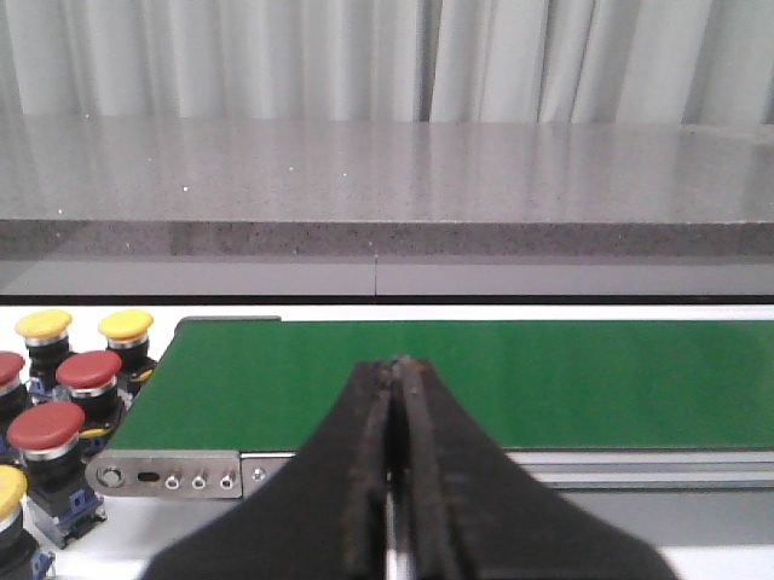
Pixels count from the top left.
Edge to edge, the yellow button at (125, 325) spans 3.6 centimetres.
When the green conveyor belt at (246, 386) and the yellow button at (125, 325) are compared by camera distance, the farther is the yellow button.
